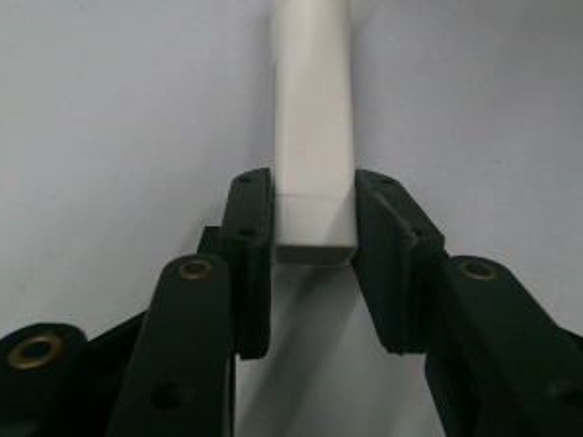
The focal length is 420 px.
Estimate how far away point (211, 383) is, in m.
0.050
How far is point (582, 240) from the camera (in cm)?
11.9
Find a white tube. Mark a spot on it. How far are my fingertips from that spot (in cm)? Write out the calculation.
Where the fingertips would meet: pixel (319, 231), depth ≈ 11.4 cm
White tube: pixel (314, 227), depth ≈ 8.9 cm
Ahead = object depth − fingertip depth = 8.9 − 11.4 = -2.5 cm
Right of the fingertips ≈ -0.3 cm
Down from the fingertips ≈ -0.2 cm
Distance = √(ahead² + right² + down²) = √((-2.5)² + (-0.3)² + (-0.2)²) = 2.5 cm
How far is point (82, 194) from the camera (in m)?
0.116
